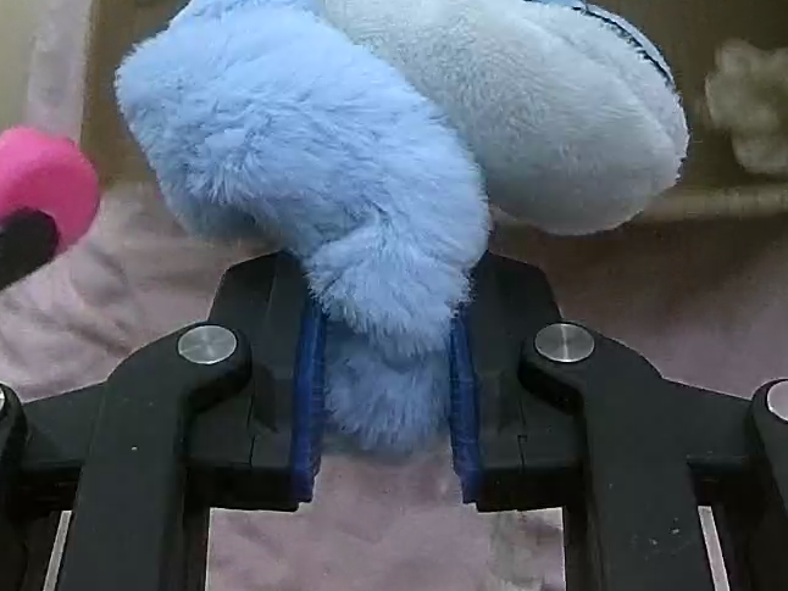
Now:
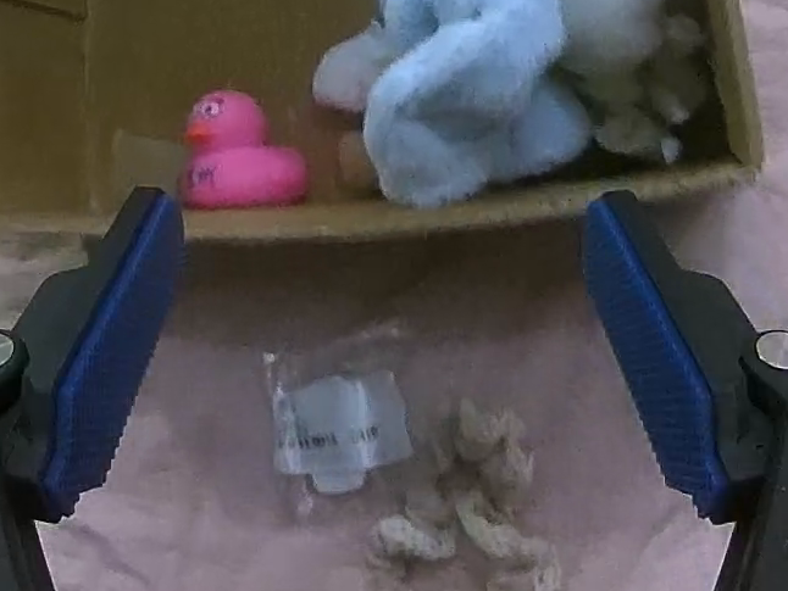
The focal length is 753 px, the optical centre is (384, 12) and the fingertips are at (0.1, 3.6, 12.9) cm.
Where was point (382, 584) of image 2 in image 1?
[515, 553]
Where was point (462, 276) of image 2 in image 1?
[619, 271]
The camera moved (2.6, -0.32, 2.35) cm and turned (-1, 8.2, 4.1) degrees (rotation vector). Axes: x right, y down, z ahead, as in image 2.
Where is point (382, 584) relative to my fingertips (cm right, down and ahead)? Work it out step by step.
Same point in image 1: (515, 553)
Lens distortion: too large to triangulate
Depth ≈ 17.6 cm
Right of the camera ≈ -0.1 cm
Down from the camera ≈ 17.0 cm
From the fingertips = (right, down, depth) - fingertips = (-0.1, 17.0, 17.6) - (0.1, 3.6, 12.9) = (-0.2, 13.4, 4.7) cm
Between the fingers? no
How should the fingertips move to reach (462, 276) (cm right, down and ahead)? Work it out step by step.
Same point in image 1: (619, 271)
Lens distortion: too large to triangulate
Depth ≈ 23.2 cm
Right of the camera ≈ 2.5 cm
Down from the camera ≈ 8.5 cm
From the fingertips = (right, down, depth) - fingertips = (2.5, 8.5, 23.2) - (0.1, 3.6, 12.9) = (2.4, 4.9, 10.3) cm
Between the fingers? no
